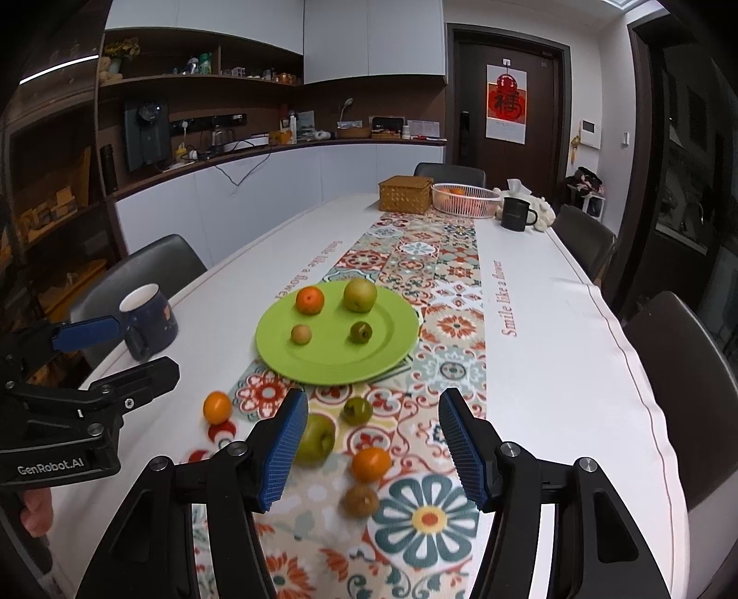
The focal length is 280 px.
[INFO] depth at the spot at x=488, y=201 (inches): 33
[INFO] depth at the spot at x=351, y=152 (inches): 70
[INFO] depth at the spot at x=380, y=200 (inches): 35
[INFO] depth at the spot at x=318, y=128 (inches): 77
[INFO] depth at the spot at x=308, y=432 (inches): 9
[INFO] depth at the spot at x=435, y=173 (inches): 49
